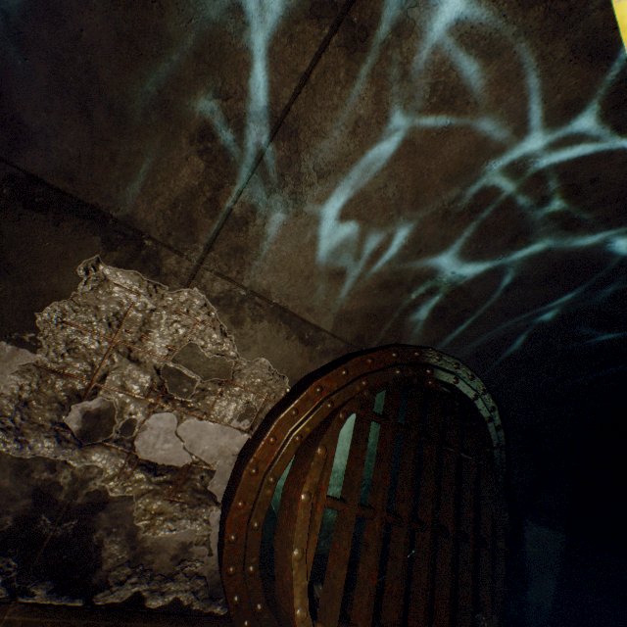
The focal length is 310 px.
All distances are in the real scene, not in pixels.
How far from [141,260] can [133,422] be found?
114cm

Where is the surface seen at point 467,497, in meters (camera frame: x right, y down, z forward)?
(1.54, 1.84, 3.13)

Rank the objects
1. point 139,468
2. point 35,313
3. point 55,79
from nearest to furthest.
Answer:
1. point 55,79
2. point 35,313
3. point 139,468

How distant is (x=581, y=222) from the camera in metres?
2.11

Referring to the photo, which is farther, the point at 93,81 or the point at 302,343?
the point at 302,343

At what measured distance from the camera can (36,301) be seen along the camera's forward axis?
192 cm

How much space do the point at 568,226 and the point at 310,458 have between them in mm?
2418

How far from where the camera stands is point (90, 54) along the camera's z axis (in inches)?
63.2

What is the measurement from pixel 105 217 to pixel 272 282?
3.71ft

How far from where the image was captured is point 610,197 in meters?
1.93

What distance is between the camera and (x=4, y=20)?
5.03 ft

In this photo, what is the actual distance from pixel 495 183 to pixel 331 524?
15.1 ft

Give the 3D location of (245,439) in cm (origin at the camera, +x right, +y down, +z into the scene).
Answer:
(-55, 102, 255)

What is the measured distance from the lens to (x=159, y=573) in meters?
2.40

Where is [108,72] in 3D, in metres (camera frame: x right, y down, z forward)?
(-1.08, -1.27, 1.65)

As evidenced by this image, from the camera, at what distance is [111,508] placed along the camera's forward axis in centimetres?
222

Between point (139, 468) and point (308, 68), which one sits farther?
point (139, 468)

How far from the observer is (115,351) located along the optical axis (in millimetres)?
2115

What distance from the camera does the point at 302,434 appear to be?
242 cm

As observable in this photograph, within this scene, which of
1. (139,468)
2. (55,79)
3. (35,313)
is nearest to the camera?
(55,79)

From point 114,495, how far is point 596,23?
3.72 meters

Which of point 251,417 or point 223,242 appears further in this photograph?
point 251,417

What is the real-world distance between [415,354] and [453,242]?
1038mm
